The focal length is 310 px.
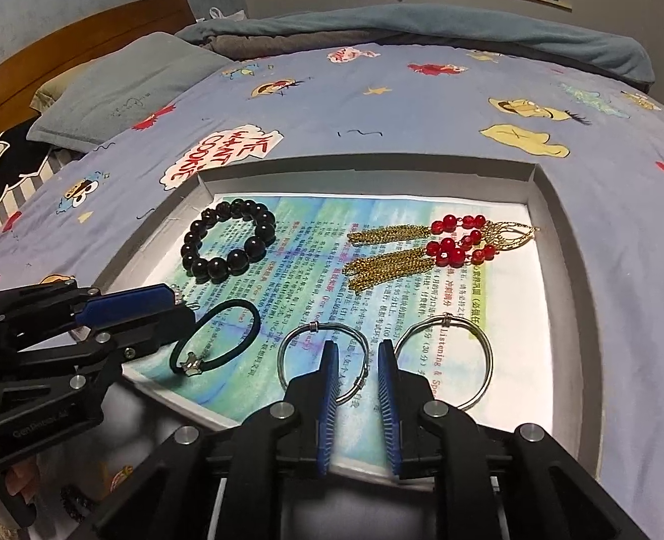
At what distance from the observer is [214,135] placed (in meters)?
0.413

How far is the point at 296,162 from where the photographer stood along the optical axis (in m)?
0.234

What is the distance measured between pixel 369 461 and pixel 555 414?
0.270ft

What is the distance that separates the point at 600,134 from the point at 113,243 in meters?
0.611

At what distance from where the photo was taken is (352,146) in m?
0.303

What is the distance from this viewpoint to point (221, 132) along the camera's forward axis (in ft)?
1.348

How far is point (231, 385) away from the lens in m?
0.146

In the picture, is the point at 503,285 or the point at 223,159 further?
the point at 223,159

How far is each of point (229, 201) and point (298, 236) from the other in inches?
3.84

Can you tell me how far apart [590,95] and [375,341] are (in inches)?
26.69

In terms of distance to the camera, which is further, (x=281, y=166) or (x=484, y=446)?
(x=281, y=166)

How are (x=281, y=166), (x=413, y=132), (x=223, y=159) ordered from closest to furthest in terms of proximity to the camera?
1. (x=281, y=166)
2. (x=413, y=132)
3. (x=223, y=159)

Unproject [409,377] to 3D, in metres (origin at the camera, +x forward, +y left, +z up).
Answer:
(0.095, -0.025, -0.035)

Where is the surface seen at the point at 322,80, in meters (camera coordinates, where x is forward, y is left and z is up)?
(0.539, 0.026, 0.378)

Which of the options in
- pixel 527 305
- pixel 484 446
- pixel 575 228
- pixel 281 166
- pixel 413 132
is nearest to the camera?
pixel 484 446

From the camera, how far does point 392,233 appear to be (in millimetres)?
196

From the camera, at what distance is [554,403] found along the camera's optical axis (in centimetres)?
10.0

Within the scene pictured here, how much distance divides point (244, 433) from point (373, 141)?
299 mm

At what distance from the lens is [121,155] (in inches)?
18.16

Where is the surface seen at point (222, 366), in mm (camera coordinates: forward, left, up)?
(155, 60, -51)

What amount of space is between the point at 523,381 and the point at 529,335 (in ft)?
0.083

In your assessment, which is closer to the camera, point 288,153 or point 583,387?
point 583,387

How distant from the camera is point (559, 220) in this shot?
13.6cm
